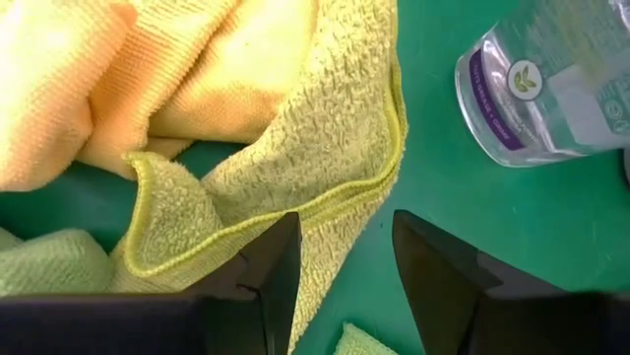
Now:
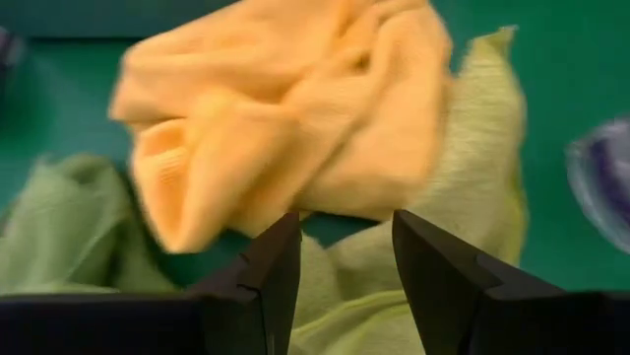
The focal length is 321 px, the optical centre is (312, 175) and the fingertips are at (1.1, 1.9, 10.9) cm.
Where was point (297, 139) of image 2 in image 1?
[141, 39]
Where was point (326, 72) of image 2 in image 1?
out of view
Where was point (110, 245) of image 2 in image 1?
out of view
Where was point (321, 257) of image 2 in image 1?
[190, 185]
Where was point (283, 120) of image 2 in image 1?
[112, 5]
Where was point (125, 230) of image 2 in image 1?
out of view
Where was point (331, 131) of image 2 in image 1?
[187, 34]
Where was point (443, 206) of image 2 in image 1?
[308, 112]
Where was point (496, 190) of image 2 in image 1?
[370, 95]
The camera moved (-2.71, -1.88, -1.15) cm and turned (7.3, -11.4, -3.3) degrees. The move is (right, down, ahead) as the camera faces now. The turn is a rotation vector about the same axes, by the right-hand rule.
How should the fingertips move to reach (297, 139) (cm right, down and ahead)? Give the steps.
In image 1: (141, 39)
Lens distortion: small
Without the rotation = (141, 39) rotated by (-7.3, 11.4, 3.3) degrees = (227, 87)
Parallax in x = 227 - 297 = -70 px
Pixels from centre = 227 - 312 = -85 px
Depth = (focal length * move right - pixels from centre * move ahead) / parallax = (321 * (-2.71) - (-85) * (-1.15)) / (-70) = (-869.91 - 97.75) / (-70) = -967.66 / (-70) = 13.8 cm
Right of the camera = (x - centre x) * depth / focal length = (297 - 312) * 13.8 / 321 = -0.6 cm
Down from the camera = (y - centre y) * depth / focal length = (139 - 175) * 13.8 / 321 = -1.5 cm
From the fingertips = (right, down, depth) - fingertips = (-0.6, -1.5, 13.8) - (1.1, 1.9, 10.9) = (-1.7, -3.4, 2.9) cm
Is that point where the fingertips would close? no
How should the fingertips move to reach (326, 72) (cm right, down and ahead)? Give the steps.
In image 1: out of view, so can't triangulate
Depth ≈ 15.4 cm
Right of the camera = (x - centre x) * depth / focal length = (326 - 312) * 15.4 / 321 = 0.7 cm
Down from the camera = (y - centre y) * depth / focal length = (72 - 175) * 15.4 / 321 = -4.9 cm
From the fingertips = (right, down, depth) - fingertips = (0.7, -4.9, 15.4) - (1.1, 1.9, 10.9) = (-0.4, -6.8, 4.5) cm
Is that point where the fingertips would close? no
